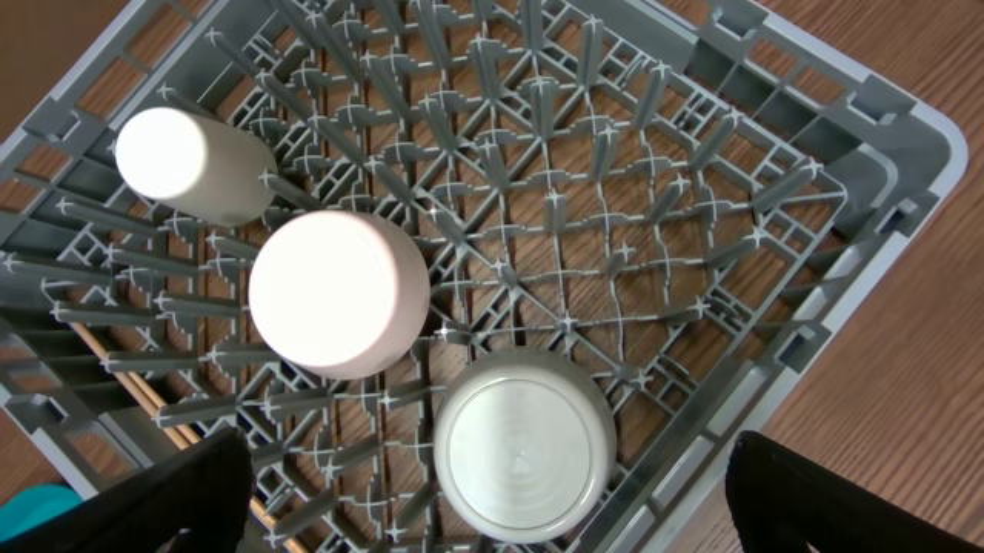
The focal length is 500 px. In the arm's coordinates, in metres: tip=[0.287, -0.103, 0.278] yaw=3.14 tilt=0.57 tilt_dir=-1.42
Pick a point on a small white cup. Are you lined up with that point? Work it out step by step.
Small white cup: at (192, 162)
Spot straight below the gripper: (521, 381)
Offset right in the picture ~ -0.200 m
Offset up in the picture ~ 0.130 m
Picture right, in the arm's axes = (cos(yaw), sin(yaw)) = (cos(3.14), sin(3.14)) = (-1.000, 0.002)
Picture up, in the arm's axes = (-sin(yaw), cos(yaw)) = (-0.002, -1.000)
Move = offset right * picture right + offset up * picture up = -0.200 * (-1.000, 0.002) + 0.130 * (-0.002, -1.000) = (0.200, -0.130) m
New position = tip + move = (0.287, -0.103) + (0.200, -0.130) = (0.487, -0.233) m
Distance to move = sqrt(0.200**2 + (-0.130)**2) = 0.239 m
Lined up (within 0.02 m)? 0.239 >= 0.02, so no
